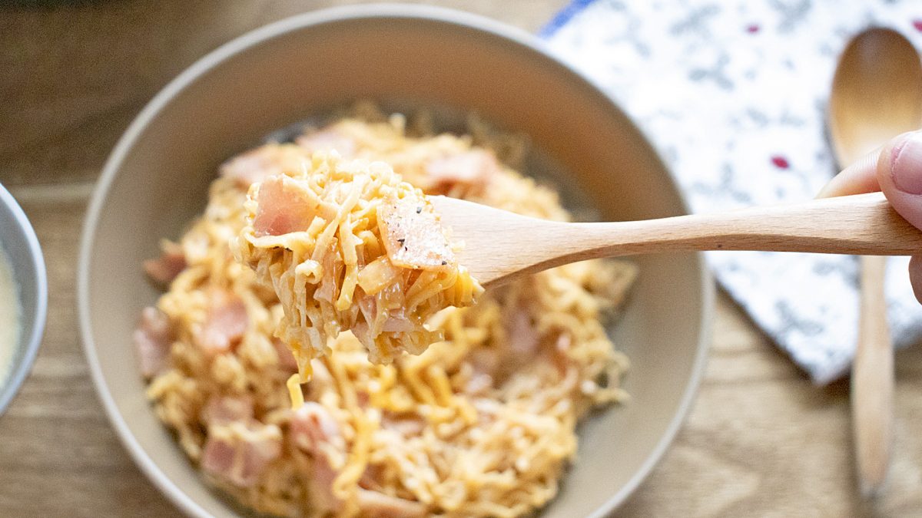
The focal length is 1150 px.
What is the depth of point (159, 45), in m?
0.371
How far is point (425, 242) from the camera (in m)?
0.261
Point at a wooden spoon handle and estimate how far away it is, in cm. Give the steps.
Location: (873, 380)
Endpoints: (871, 494), (873, 256)
Span in pixels = √((873 − 871)² + (494 − 256)²) = 238 px
Actual span ≈ 7.1 cm
Distance from the camera = focal length × actual span / span in pixels = 1150 × 7.1 / 238 = 34.3 cm
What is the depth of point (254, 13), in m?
0.378
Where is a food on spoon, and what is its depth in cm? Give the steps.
Location: (352, 258)
Endpoints: (250, 192), (465, 306)
Span in pixels = √((465 − 250)² + (306 − 192)²) = 243 px
Actual span ≈ 5.6 cm
Distance from the camera = focal length × actual span / span in pixels = 1150 × 5.6 / 243 = 26.5 cm
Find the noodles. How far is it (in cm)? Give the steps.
Location: (407, 403)
Endpoints: (142, 355), (625, 358)
Span in pixels = √((625 − 142)² + (358 − 355)²) = 483 px
Actual span ≈ 14.0 cm
Distance from the camera = focal length × actual span / span in pixels = 1150 × 14.0 / 483 = 33.3 cm
